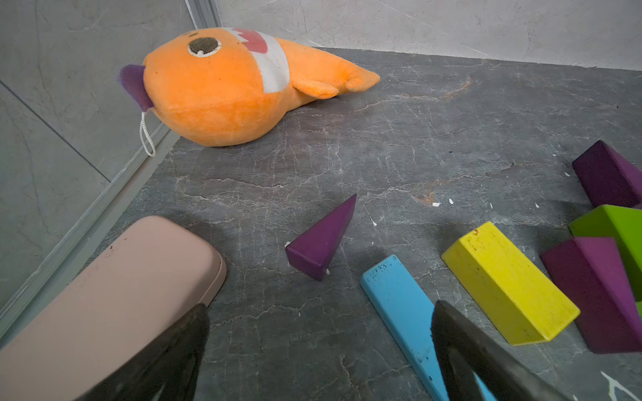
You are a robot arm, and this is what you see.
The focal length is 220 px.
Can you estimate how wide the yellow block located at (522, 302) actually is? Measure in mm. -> 40 millimeters
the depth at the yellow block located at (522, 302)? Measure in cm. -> 12.4 centimeters
